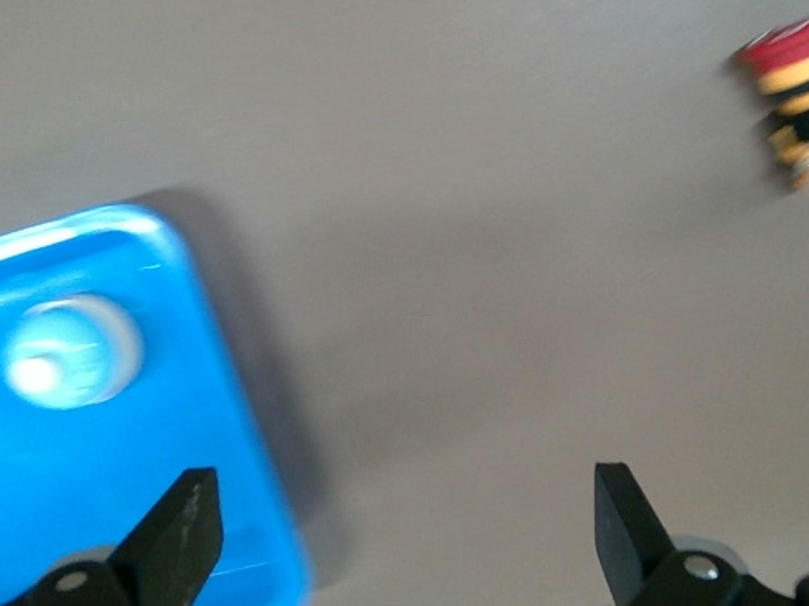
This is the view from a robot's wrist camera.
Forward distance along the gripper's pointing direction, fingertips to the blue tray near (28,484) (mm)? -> ~220 millimetres
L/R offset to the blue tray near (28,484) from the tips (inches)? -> 9.8 inches to the left
